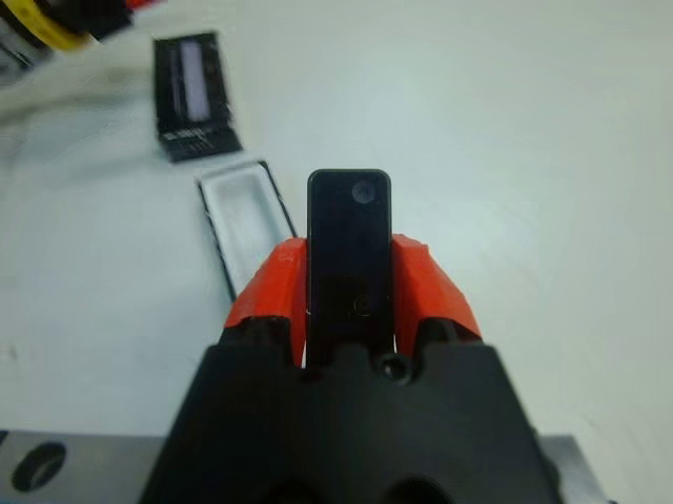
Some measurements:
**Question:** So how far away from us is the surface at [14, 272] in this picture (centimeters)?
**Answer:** 19.8 centimeters

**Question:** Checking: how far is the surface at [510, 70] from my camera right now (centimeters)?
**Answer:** 28.2 centimeters

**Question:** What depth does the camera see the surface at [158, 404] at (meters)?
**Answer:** 0.173 meters

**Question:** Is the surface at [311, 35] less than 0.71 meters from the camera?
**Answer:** yes

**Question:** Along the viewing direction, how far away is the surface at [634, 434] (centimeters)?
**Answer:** 17.7 centimeters

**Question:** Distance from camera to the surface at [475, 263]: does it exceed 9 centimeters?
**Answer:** yes

